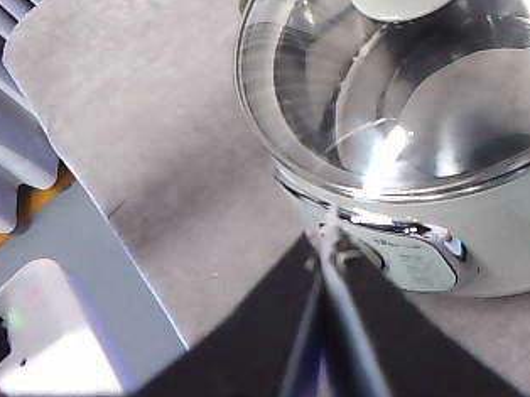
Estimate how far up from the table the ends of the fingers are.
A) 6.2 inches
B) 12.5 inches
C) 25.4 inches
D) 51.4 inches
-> B) 12.5 inches
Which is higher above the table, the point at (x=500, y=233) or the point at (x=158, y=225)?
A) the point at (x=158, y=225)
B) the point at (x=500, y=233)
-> B) the point at (x=500, y=233)
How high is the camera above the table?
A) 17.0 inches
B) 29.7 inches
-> A) 17.0 inches
